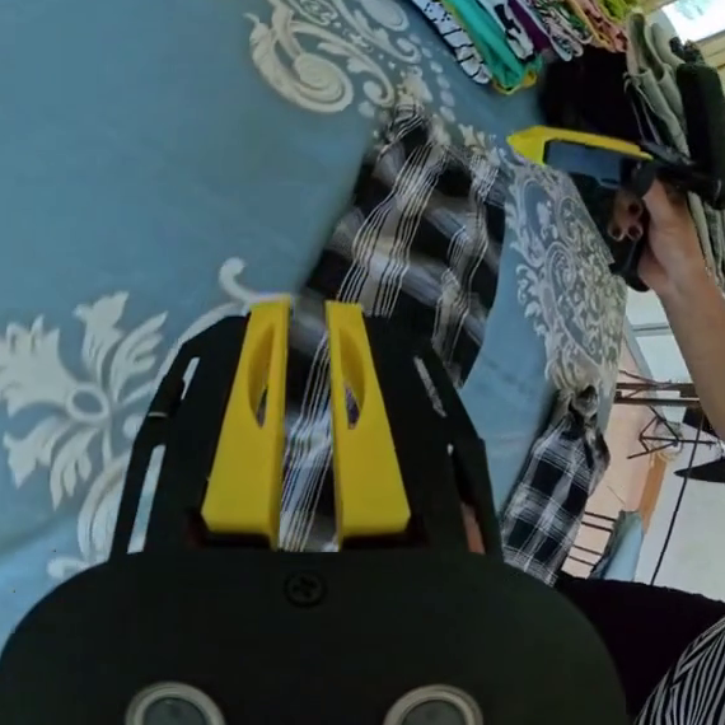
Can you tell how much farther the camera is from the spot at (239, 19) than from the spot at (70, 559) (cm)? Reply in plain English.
Depth difference is 3.7 cm.

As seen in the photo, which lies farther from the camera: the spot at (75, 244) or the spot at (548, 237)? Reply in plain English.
The spot at (548, 237) is more distant.

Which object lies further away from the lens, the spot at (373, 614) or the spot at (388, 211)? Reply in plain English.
The spot at (388, 211) is the farther one.

